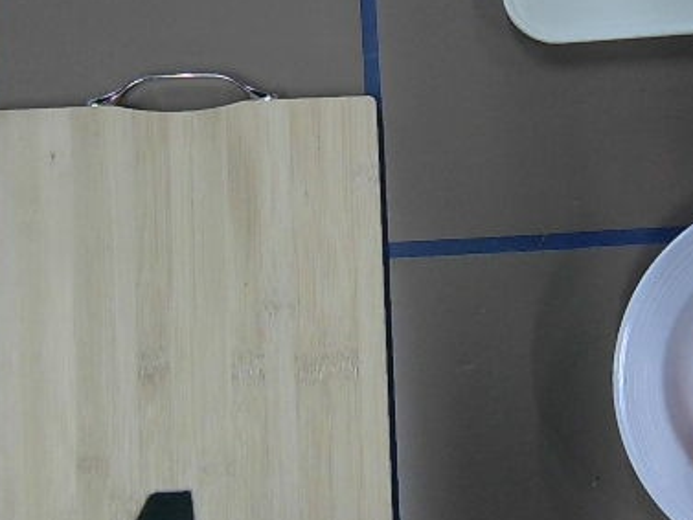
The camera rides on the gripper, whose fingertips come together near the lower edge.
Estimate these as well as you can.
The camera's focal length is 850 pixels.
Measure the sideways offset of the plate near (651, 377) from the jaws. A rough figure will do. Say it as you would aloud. fifteen centimetres right
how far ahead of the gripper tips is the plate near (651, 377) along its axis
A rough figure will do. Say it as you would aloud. thirty-four centimetres
